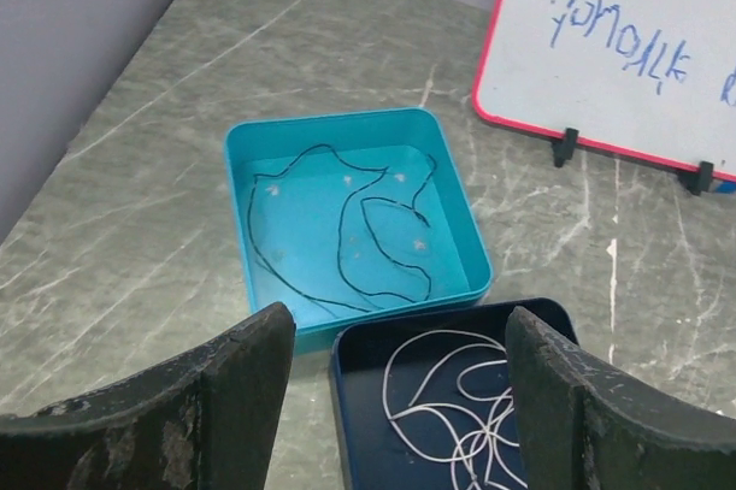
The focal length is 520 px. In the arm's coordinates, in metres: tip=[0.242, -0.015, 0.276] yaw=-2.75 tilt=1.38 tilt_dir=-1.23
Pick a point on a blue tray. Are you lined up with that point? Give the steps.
Blue tray: pixel (398, 484)
Going straight down, the gripper lands at: (328, 444)
Gap right in the image ≈ 0.053 m
Gap up in the image ≈ -0.027 m
Image right, in the arm's axes = (cos(yaw), sin(yaw)) = (cos(-2.75), sin(-2.75)) = (-0.924, -0.382)
Image up, in the arm's axes = (-sin(yaw), cos(yaw)) = (0.382, -0.924)
Move = gap right × image right + gap up × image up = 0.053 × (-0.924, -0.382) + (-0.027) × (0.382, -0.924) = (-0.059, 0.005) m
Goal = tip + move = (0.242, -0.015) + (-0.059, 0.005) = (0.183, -0.010) m
Distance to move = √((-0.059)² + 0.005²) = 0.059 m
Lined up (within 0.02 m)? 0.059 ≥ 0.02, so no
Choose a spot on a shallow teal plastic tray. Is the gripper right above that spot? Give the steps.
Shallow teal plastic tray: pixel (345, 179)
Going straight down, the gripper lands at: (328, 444)
Gap right in the image ≈ -0.005 m (measured parallel to the ground, though from here the point appears right of the landing spot)
Gap up in the image ≈ 0.231 m
Image right, in the arm's axes = (cos(yaw), sin(yaw)) = (cos(-2.75), sin(-2.75)) = (-0.924, -0.382)
Image up, in the arm's axes = (-sin(yaw), cos(yaw)) = (0.382, -0.924)
Move = gap right × image right + gap up × image up = -0.005 × (-0.924, -0.382) + 0.231 × (0.382, -0.924) = (0.093, -0.212) m
Goal = tip + move = (0.242, -0.015) + (0.093, -0.212) = (0.335, -0.227) m
Distance to move = √(0.093² + (-0.212)²) = 0.232 m
Lined up (within 0.02 m)? 0.232 ≥ 0.02, so no
